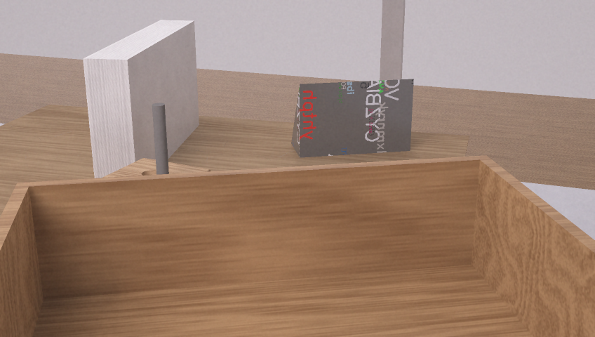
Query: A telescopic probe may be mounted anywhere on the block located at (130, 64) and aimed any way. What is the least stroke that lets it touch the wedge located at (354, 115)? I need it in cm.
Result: 10.9
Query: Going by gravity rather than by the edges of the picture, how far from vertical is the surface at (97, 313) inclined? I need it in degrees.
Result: 90
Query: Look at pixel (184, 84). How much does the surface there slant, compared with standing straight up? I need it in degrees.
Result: 0
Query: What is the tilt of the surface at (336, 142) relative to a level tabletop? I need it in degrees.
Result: 90
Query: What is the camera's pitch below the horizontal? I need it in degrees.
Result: 19
